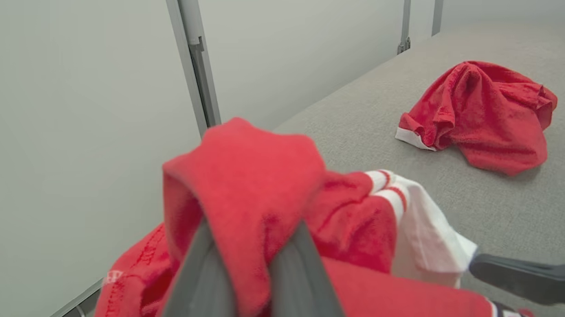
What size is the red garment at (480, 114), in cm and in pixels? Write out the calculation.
Real size ≈ 13.7 cm
Edge pixels: (466, 158), (498, 65)
Apparent size = √((498 - 466)² + (158 - 65)²) = 98 px
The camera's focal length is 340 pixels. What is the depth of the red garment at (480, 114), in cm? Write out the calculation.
Depth = focal length · real size / apparent size = 340 · 13.7 / 98 = 47.5 cm
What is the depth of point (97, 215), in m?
0.691
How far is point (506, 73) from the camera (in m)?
0.453
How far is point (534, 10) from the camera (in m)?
1.103
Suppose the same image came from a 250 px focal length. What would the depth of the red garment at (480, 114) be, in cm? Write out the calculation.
Depth = focal length · real size / apparent size = 250 · 13.7 / 98 = 34.9 cm
